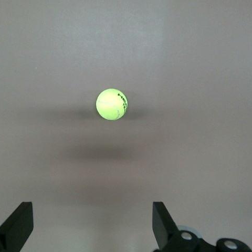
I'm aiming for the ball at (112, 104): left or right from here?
Right.

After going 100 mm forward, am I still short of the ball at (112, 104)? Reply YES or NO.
YES.

